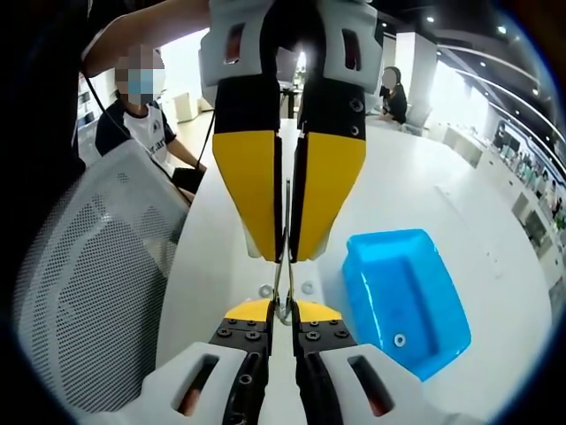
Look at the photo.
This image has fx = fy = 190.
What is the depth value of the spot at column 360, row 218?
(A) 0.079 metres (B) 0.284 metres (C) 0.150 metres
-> B
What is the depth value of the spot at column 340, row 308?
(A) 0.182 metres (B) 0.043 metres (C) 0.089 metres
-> A
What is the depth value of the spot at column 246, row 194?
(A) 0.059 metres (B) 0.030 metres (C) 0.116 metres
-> A
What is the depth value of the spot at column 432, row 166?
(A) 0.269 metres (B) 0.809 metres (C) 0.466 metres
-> C
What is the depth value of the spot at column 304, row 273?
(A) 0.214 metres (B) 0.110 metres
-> A
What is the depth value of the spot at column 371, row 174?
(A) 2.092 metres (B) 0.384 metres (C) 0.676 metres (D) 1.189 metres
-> B
